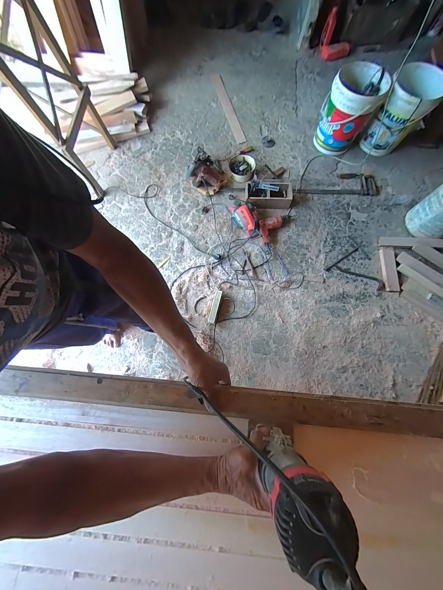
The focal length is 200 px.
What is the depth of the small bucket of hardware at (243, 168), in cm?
145.4
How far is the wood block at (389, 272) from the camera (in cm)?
125.8
